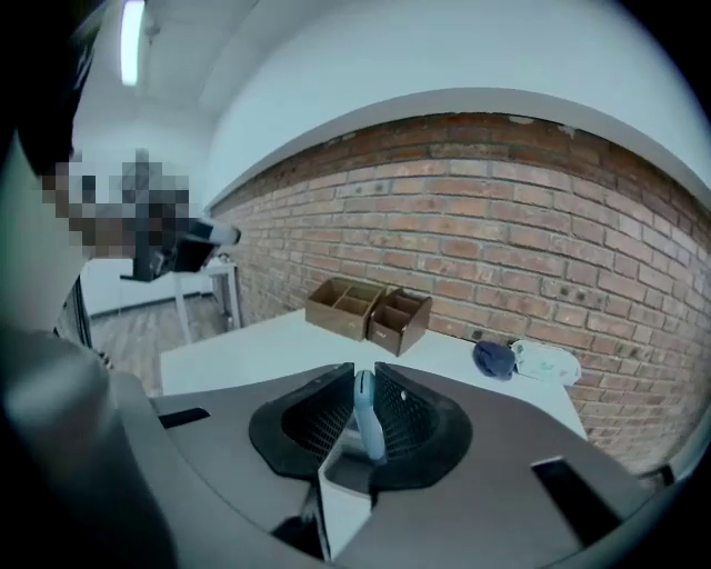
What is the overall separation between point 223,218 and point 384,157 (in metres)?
2.013

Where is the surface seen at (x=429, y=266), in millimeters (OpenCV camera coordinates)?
(203, -48, 479)

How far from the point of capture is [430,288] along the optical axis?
1.588 ft

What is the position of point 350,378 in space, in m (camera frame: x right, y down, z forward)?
(-0.007, 0.062, 0.098)

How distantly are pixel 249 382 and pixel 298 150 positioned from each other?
90.5cm

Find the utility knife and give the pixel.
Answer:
(364, 421)

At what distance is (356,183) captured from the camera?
57.6 cm

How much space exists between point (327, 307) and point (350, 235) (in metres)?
0.310

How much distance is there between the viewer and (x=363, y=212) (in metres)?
0.577

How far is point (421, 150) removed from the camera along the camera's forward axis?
42.9cm

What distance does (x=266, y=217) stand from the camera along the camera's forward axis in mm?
959

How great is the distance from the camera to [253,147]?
2.493 ft

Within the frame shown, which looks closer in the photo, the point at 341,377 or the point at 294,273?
the point at 341,377

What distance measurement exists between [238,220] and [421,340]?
168.6 cm

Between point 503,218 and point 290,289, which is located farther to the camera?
point 290,289

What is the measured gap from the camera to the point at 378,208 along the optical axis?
0.543m

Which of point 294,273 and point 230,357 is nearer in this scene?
point 230,357

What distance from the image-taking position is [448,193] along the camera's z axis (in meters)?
0.416
